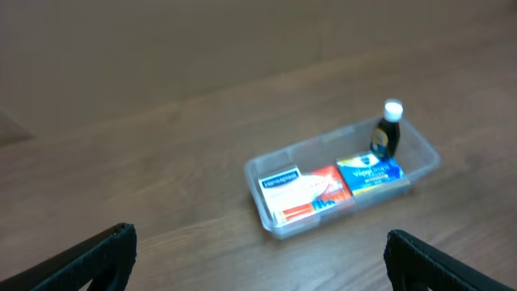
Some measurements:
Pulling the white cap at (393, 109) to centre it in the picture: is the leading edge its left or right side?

left

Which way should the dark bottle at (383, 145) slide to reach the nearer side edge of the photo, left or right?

right

